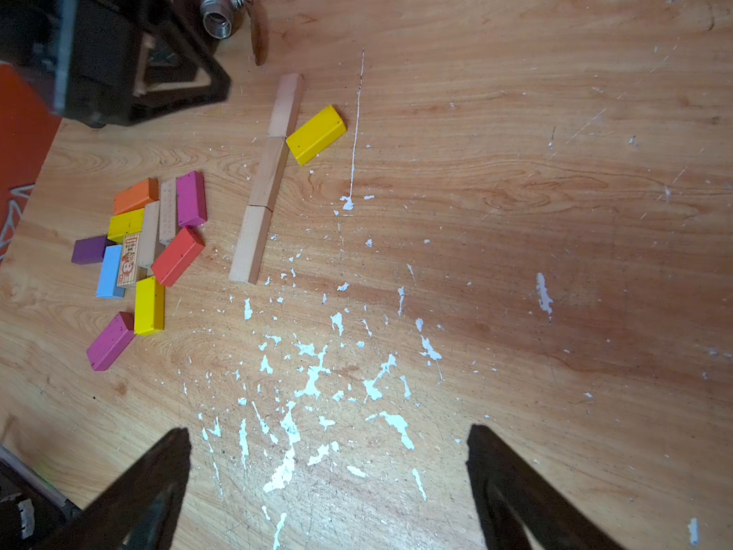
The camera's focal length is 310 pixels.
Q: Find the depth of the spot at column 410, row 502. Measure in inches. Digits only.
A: 9.2
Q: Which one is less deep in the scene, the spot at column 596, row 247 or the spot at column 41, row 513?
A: spot at column 596, row 247
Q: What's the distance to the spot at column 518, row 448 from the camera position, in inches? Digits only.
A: 9.0
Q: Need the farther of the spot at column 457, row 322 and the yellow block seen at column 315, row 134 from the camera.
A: yellow block seen at column 315, row 134
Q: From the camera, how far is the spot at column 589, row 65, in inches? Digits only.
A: 11.0
